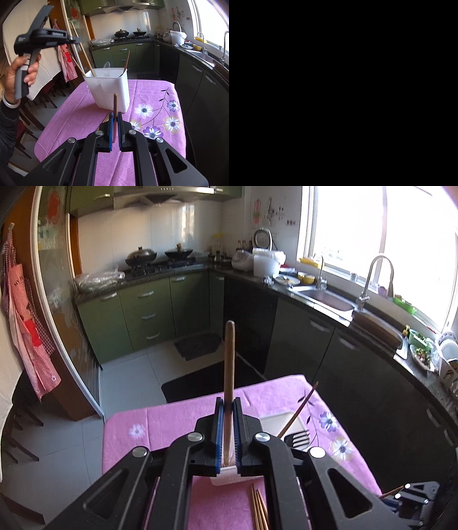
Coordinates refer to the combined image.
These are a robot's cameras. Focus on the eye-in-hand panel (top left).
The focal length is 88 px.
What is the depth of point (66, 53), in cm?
105.0
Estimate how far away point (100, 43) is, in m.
1.567
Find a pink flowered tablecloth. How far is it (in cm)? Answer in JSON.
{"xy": [154, 91], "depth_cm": 38.7}
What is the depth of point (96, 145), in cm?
6.5
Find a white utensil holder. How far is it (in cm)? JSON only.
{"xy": [107, 91], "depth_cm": 28.3}
